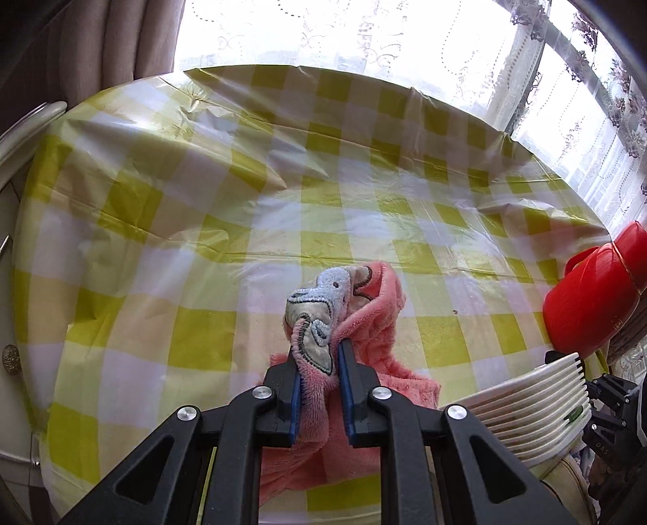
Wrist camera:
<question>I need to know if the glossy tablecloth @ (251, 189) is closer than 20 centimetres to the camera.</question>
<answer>No.</answer>
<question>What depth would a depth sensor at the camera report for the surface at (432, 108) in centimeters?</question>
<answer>36.7 centimetres.</answer>
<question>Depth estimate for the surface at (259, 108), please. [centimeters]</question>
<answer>32.3 centimetres.</answer>
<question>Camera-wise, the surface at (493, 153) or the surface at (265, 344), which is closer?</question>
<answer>The surface at (265, 344).</answer>
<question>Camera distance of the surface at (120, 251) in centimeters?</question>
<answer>17.1 centimetres.</answer>
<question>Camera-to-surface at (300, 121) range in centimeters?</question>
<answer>34.8 centimetres.</answer>
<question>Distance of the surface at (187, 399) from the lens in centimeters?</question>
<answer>15.4 centimetres.</answer>
